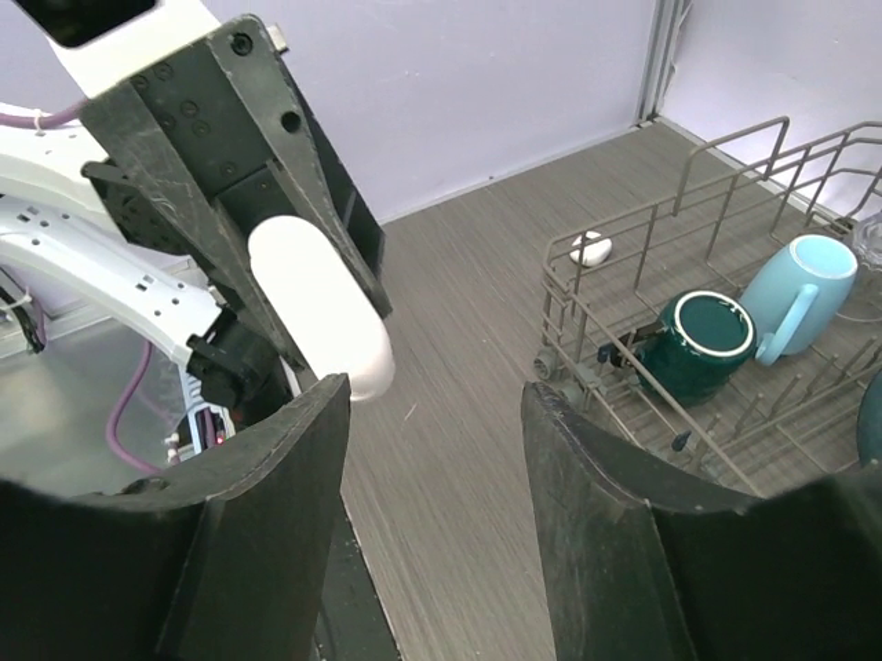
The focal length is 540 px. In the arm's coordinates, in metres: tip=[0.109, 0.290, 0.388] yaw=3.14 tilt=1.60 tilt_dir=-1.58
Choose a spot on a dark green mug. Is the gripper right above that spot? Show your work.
Dark green mug: pixel (703, 336)
Where the gripper would land: below the image
Gap right in the image: about 0.204 m
Gap up in the image: about 0.220 m
Image right, in the arm's axes = (cos(yaw), sin(yaw)) = (cos(3.14), sin(3.14)) = (-1.000, 0.002)
Image up, in the arm's axes = (-sin(yaw), cos(yaw)) = (-0.002, -1.000)
Move = gap right * image right + gap up * image up = 0.204 * (-1.000, 0.002) + 0.220 * (-0.002, -1.000) = (-0.204, -0.220) m
Goal = tip + move = (0.109, 0.290) + (-0.204, -0.220) = (-0.095, 0.070) m
Length of the move = sqrt((-0.204)^2 + (-0.220)^2) = 0.300 m
Lined up (within 0.02 m)? 0.300 >= 0.02, so no
